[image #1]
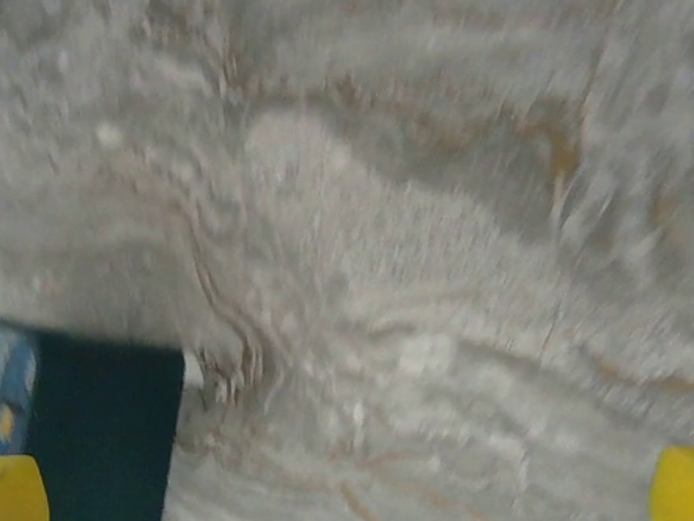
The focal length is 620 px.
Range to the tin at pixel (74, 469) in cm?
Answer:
25.9 cm
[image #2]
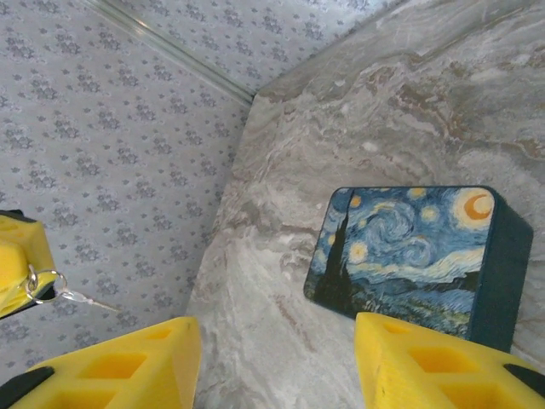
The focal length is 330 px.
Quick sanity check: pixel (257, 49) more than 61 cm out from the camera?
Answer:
yes
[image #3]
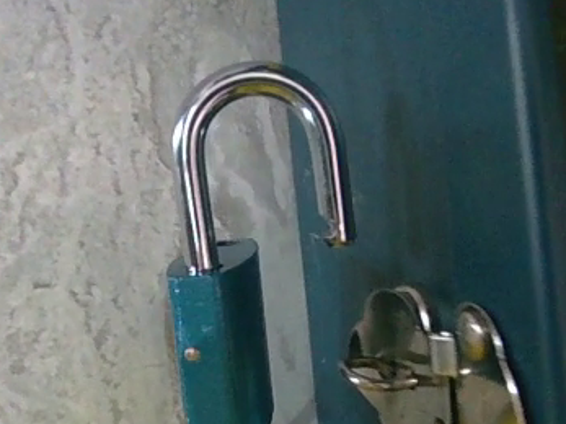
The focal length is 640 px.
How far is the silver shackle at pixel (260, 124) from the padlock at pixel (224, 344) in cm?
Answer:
6.0 cm
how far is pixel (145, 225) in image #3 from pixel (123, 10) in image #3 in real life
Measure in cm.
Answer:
4.1 cm
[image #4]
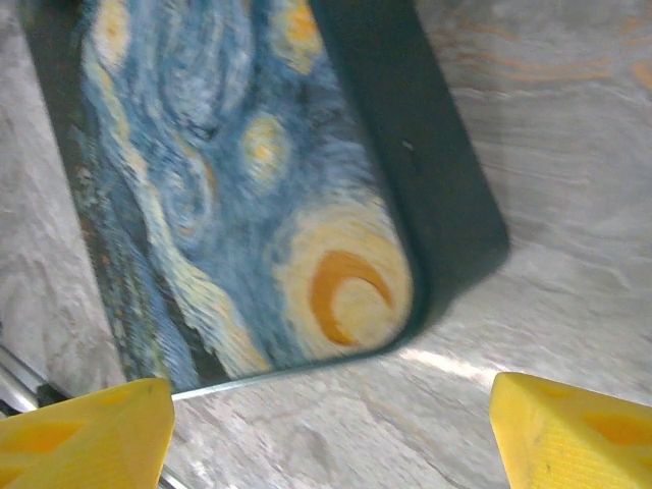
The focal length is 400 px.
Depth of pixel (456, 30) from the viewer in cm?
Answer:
13.2 cm
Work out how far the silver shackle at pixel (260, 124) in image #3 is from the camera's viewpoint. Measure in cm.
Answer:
12.7 cm
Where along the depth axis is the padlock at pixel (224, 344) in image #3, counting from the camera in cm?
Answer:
7.8 cm
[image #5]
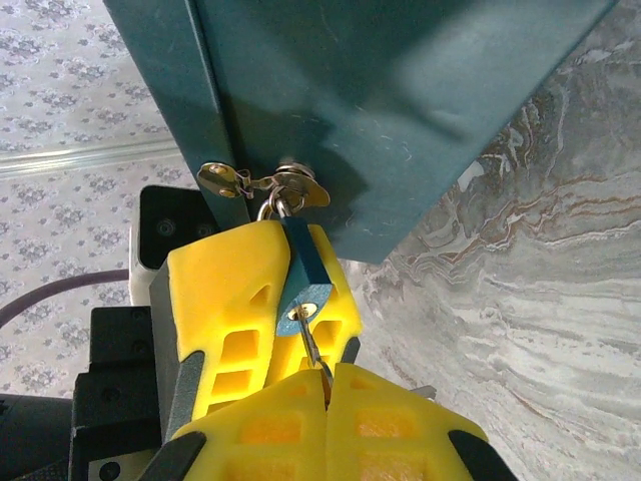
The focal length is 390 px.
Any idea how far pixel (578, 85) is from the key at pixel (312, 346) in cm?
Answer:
11.6 cm
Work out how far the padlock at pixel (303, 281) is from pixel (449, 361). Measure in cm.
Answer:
18.1 cm
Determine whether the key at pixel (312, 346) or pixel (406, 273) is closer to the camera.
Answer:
the key at pixel (312, 346)
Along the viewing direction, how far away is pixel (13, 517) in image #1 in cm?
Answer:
8.7 cm
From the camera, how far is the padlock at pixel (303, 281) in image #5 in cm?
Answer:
9.8 cm
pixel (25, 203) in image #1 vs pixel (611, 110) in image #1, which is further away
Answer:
pixel (25, 203) in image #1
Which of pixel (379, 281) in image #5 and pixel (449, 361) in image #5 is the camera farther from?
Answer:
pixel (379, 281) in image #5
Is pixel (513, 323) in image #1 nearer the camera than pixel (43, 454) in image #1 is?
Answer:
yes
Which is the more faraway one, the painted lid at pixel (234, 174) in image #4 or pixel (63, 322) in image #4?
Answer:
pixel (63, 322) in image #4
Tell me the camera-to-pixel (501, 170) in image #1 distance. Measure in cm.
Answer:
21.8 cm
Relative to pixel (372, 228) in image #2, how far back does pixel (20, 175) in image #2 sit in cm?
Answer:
33.7 cm
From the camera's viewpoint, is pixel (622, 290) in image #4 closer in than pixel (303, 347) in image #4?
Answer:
no
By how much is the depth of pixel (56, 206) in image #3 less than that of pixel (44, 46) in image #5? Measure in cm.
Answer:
44.9 cm
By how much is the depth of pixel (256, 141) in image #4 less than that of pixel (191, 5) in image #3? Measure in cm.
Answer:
3.3 cm
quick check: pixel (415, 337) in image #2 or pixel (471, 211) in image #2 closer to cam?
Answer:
pixel (415, 337) in image #2
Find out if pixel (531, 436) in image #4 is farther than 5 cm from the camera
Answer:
yes
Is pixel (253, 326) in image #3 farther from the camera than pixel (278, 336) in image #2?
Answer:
no
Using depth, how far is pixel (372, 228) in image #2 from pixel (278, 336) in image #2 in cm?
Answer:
24.7 cm
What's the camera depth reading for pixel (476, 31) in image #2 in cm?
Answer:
39.6 cm
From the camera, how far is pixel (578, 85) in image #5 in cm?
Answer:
12.3 cm
